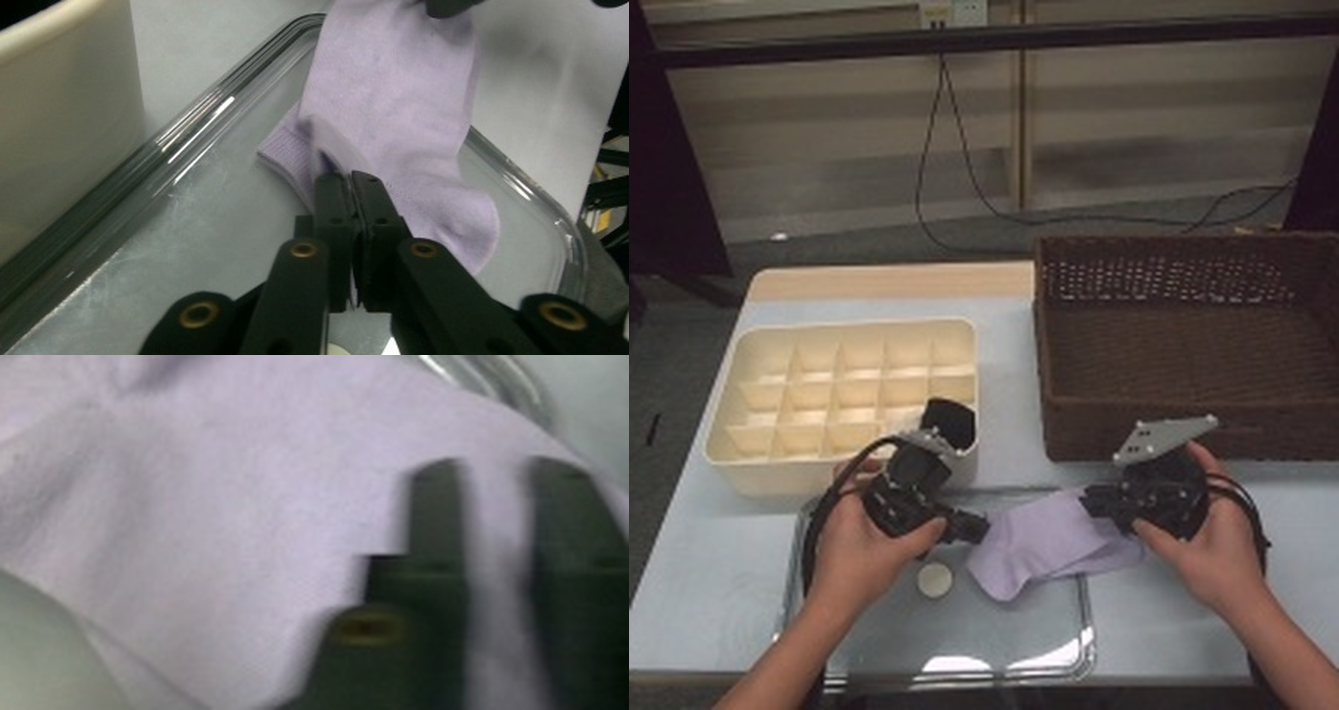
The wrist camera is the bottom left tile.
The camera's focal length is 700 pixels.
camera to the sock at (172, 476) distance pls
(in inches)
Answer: 6 in
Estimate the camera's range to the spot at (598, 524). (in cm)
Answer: 8 cm
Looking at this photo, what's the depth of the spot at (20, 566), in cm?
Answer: 13 cm
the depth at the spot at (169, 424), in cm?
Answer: 15 cm
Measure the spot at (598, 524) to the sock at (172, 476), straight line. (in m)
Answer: 0.09 m
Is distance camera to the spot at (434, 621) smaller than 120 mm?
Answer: Yes
